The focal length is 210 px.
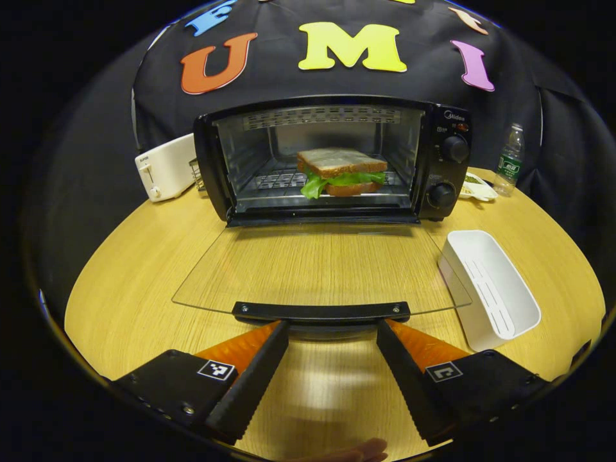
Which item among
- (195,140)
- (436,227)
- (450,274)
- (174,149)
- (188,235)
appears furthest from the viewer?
(174,149)

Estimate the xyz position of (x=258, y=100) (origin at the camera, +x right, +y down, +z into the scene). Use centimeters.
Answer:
(-17.1, -45.2, 49.6)

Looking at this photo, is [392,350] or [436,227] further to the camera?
[436,227]

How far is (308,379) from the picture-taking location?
0.405 feet

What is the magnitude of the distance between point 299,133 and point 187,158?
317mm

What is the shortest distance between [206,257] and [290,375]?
203 millimetres

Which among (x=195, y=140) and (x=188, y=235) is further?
(x=188, y=235)

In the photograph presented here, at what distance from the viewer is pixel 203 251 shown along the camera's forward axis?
0.271 m

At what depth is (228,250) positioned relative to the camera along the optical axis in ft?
0.881

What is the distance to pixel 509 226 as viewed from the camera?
0.228 m

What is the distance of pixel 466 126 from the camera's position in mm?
144

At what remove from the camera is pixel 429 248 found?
22.4 centimetres

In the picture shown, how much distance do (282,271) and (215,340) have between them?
115 mm

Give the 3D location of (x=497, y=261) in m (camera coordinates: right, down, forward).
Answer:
(0.206, 0.038, 0.151)

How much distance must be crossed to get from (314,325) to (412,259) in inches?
5.70

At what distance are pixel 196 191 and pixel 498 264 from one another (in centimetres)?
60.7

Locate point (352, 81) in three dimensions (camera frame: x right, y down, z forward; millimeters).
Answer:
(106, -495, 433)

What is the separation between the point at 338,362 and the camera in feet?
0.439

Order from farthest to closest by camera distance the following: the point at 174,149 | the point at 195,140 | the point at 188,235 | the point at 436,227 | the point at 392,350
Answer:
the point at 174,149, the point at 188,235, the point at 436,227, the point at 195,140, the point at 392,350

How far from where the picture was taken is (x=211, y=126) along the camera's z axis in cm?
19.5

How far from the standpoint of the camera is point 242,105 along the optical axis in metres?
0.173

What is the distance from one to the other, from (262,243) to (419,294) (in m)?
0.207

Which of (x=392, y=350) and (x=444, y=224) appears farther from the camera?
(x=444, y=224)
